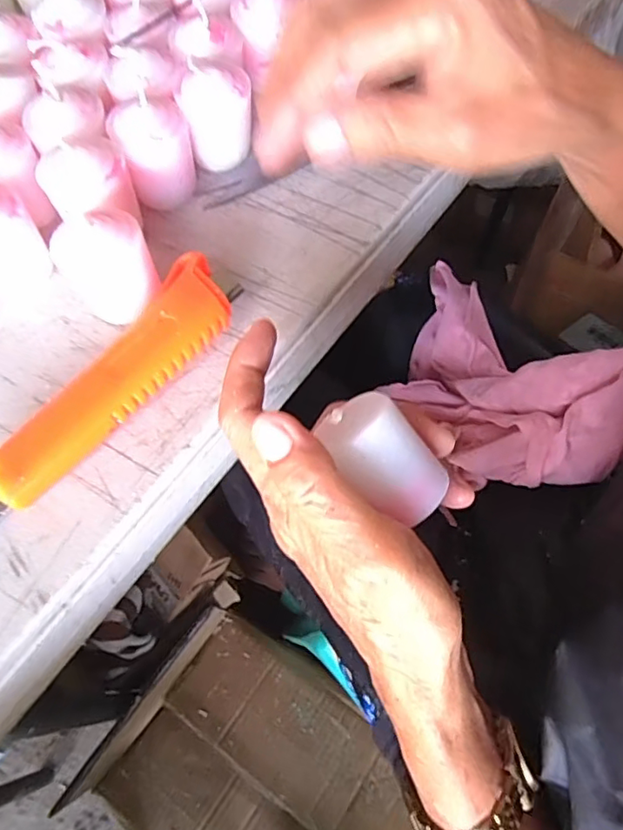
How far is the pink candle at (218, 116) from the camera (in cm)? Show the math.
Edge pixels: (213, 64), (213, 172)
Physical span ≈ 5.7 cm
Span in pixels = 172 - 64 = 108 px
Focal length ≈ 560 px
Depth = focal length * physical span / span in pixels = 560 * 5.7 / 108 = 29.6 cm
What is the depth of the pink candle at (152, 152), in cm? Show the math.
Edge pixels: (133, 100), (182, 203)
Physical span ≈ 5.8 cm
Span in pixels = sqrt((182 - 133)^2 + (203 - 100)^2) = 114 px
Depth = focal length * physical span / span in pixels = 560 * 5.8 / 114 = 28.5 cm
